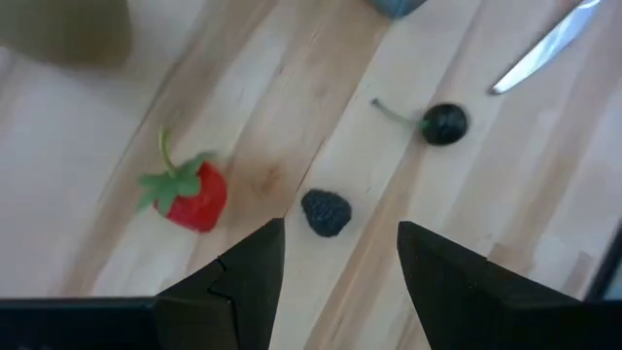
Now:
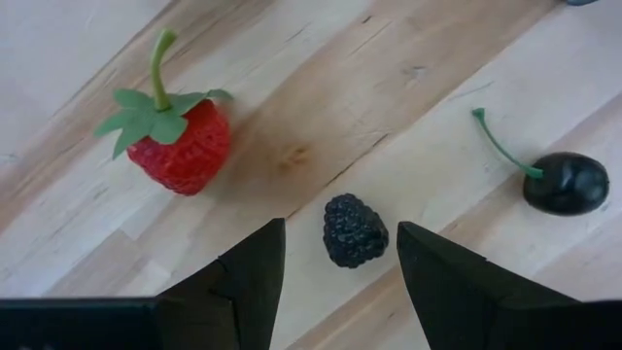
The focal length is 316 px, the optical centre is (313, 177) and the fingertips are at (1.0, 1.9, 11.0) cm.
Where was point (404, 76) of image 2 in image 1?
[318, 97]
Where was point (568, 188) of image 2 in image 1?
[444, 126]
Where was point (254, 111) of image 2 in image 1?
[230, 157]
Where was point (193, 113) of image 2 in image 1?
[201, 171]
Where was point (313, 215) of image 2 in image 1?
[298, 210]
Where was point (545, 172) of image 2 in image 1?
[431, 121]
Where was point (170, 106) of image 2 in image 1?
[180, 174]
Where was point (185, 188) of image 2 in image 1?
[206, 225]
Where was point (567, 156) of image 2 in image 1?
[439, 106]
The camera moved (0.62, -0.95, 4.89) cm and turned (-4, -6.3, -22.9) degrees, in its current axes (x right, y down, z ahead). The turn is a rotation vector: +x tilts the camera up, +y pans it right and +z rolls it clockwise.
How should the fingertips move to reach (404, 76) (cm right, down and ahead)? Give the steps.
Match in image 1: (318, 97)
Lens distortion: small, but there's too little parallax to triangulate reliably
Depth by eye ≈ 11.5 cm
Right of the camera = (x - centre x) × depth / focal length = (404 - 313) × 11.5 / 316 = 3.3 cm
Down from the camera = (y - centre y) × depth / focal length = (76 - 177) × 11.5 / 316 = -3.7 cm
Offset = (right, down, depth) - fingertips = (3.3, -3.7, 11.5) - (1.0, 1.9, 11.0) = (2.3, -5.6, 0.5) cm
If I closed now, would that point be between the fingertips? no
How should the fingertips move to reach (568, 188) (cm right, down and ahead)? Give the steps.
Match in image 1: (444, 126)
Lens distortion: small
Without the rotation = (444, 126) rotated by (4, 6.3, 22.9) degrees = (502, 166)
Parallax in x = 502 - 568 = -66 px
Pixels from centre = 502 - 313 = 189 px
Depth = (focal length × move right - pixels from centre × move ahead) / parallax = (316 × 0.62 - 189 × 4.89) / (-66) = (195.92 - 924.21) / (-66) = -728.29 / (-66) = 11.0 cm
Right of the camera = (x - centre x) × depth / focal length = (568 - 313) × 11.0 / 316 = 8.9 cm
Down from the camera = (y - centre y) × depth / focal length = (188 - 177) × 11.0 / 316 = 0.4 cm
Offset = (right, down, depth) - fingertips = (8.9, 0.4, 11.0) - (1.0, 1.9, 11.0) = (7.9, -1.5, 0.0) cm
If I closed now, would that point be between the fingertips? no
